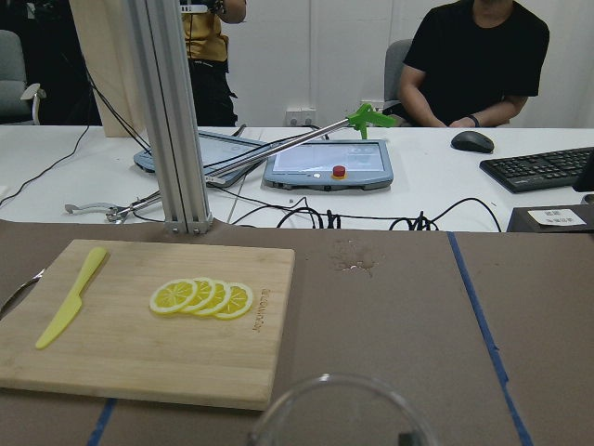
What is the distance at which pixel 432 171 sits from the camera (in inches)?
41.25

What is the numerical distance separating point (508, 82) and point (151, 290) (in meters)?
1.491

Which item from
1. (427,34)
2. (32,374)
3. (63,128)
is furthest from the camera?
(427,34)

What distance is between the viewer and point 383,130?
127.2cm

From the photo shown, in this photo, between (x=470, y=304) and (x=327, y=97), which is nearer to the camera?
(x=470, y=304)

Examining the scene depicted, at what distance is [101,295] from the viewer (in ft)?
1.749

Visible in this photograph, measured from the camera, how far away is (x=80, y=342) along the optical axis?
472 mm

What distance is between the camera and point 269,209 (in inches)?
36.19

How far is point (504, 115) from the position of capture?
5.163ft

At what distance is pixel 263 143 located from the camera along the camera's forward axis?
112.5 cm

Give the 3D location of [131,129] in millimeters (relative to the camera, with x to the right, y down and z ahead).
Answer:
(-489, -270, 1259)

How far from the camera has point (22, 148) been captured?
1.219 meters

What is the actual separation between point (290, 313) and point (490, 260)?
0.970 ft

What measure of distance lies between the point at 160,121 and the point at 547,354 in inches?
21.22

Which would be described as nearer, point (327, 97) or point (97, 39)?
point (97, 39)

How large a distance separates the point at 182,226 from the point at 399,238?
0.330 m

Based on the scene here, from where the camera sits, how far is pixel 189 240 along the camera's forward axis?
2.103ft

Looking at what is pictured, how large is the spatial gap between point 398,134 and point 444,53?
539mm

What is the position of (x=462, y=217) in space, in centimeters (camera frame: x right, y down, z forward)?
(33.6, -0.7, 87.7)

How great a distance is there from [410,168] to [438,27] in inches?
30.83

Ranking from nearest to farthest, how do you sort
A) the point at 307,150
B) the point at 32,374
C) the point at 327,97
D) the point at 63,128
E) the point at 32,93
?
the point at 32,374 → the point at 307,150 → the point at 63,128 → the point at 32,93 → the point at 327,97

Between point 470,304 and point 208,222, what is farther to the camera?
point 208,222

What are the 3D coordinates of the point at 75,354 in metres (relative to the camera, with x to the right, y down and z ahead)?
(-0.238, 0.142, 0.459)
